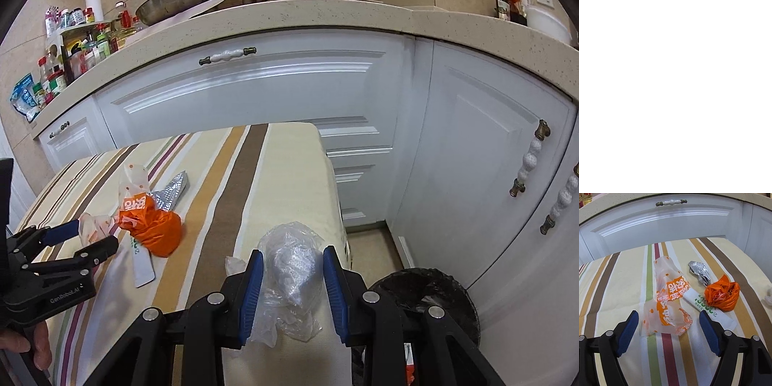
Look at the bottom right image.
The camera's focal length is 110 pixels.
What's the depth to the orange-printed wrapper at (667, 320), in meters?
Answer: 0.095 m, roughly.
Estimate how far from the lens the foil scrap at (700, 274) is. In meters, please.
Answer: Depth: 0.175 m.
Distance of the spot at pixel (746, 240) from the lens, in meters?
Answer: I'd say 0.469 m.
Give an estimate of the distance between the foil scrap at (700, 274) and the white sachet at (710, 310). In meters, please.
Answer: 0.066 m
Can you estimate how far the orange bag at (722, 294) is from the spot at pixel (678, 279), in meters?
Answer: Straight line: 0.075 m.
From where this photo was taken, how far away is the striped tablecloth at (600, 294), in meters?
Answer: Depth: 0.180 m.
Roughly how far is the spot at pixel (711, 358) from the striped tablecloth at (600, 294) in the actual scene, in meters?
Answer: Roughly 0.226 m.
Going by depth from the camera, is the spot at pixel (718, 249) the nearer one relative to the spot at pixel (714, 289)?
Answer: No.
